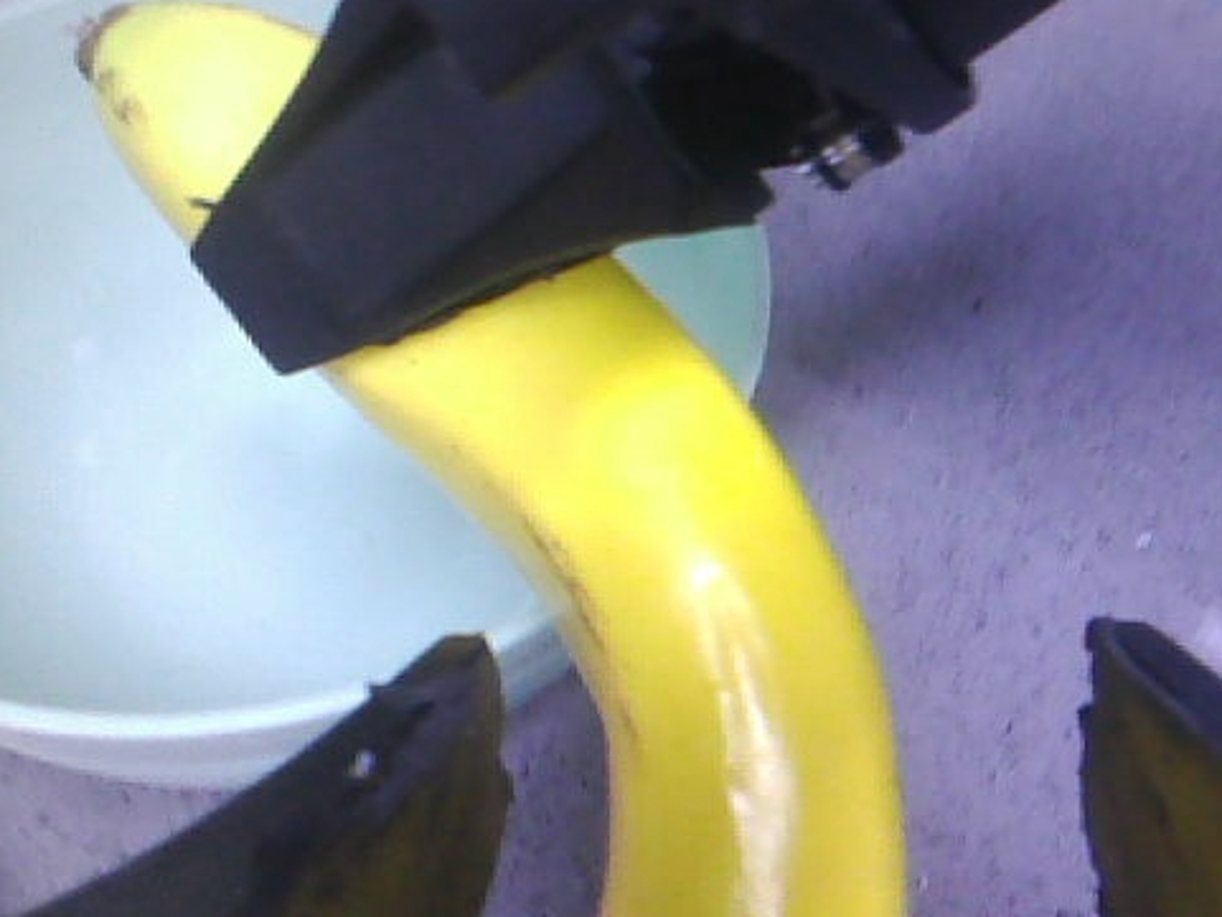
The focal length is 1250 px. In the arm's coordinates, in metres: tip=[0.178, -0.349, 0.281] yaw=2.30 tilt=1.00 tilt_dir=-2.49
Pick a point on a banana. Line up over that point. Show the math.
Banana: at (717, 626)
Where the gripper would land: (746, 870)
Offset right in the picture ≈ -0.005 m
Offset up in the picture ≈ 0.026 m
Picture right, in the arm's axes = (cos(yaw), sin(yaw)) = (cos(2.30), sin(2.30)) = (-0.666, 0.746)
Picture up, in the arm's axes = (-sin(yaw), cos(yaw)) = (-0.746, -0.666)
Move = offset right × picture right + offset up × picture up = -0.005 × (-0.666, 0.746) + 0.026 × (-0.746, -0.666) = (-0.016, -0.021) m
New position = tip + move = (0.178, -0.349) + (-0.016, -0.021) = (0.162, -0.370) m
Distance to move = √((-0.016)² + (-0.021)²) = 0.026 m
Lined up to begin with (within 0.02 m)? 0.026 ≥ 0.02, so no
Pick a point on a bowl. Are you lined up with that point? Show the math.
Bowl: at (130, 473)
Where the gripper would land: (746, 870)
Offset right in the picture ≈ -0.132 m
Offset up in the picture ≈ 0.121 m
Picture right, in the arm's axes = (cos(yaw), sin(yaw)) = (cos(2.30), sin(2.30)) = (-0.666, 0.746)
Picture up, in the arm's axes = (-sin(yaw), cos(yaw)) = (-0.746, -0.666)
Move = offset right × picture right + offset up × picture up = -0.132 × (-0.666, 0.746) + 0.121 × (-0.746, -0.666) = (-0.002, -0.179) m
New position = tip + move = (0.178, -0.349) + (-0.002, -0.179) = (0.176, -0.528) m
Distance to move = √((-0.002)² + (-0.179)²) = 0.179 m
Lined up (within 0.02 m)? 0.179 ≥ 0.02, so no
